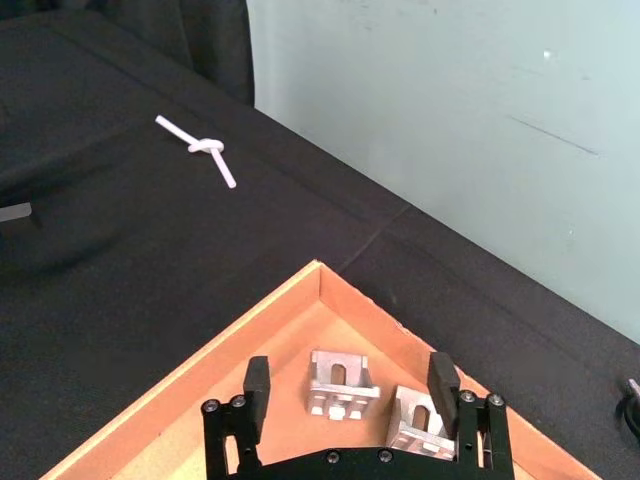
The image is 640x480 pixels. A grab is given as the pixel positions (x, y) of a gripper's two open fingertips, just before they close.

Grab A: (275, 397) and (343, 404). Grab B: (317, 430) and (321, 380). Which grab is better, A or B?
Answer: B

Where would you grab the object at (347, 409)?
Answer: [[330, 451], [344, 369]]

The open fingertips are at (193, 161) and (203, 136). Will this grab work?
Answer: Yes

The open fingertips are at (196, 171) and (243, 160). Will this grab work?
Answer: Yes

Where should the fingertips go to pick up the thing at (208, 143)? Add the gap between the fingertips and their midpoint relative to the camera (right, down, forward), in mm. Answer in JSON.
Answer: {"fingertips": [[192, 163], [224, 141]], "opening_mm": 43, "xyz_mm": [-105, -85, 378]}

